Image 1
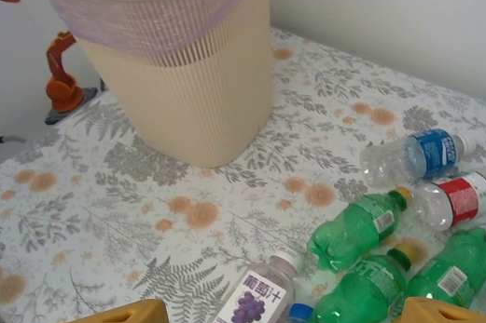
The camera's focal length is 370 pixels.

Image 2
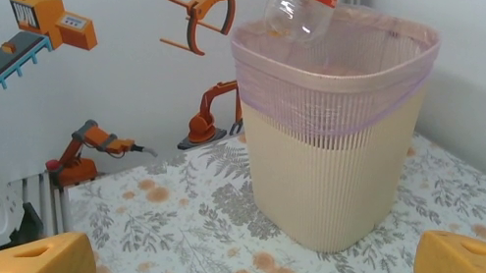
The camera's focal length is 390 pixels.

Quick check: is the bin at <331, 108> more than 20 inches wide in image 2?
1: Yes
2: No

2

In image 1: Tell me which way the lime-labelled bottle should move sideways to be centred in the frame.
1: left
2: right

1

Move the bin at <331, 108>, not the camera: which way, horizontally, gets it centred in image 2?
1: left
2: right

1

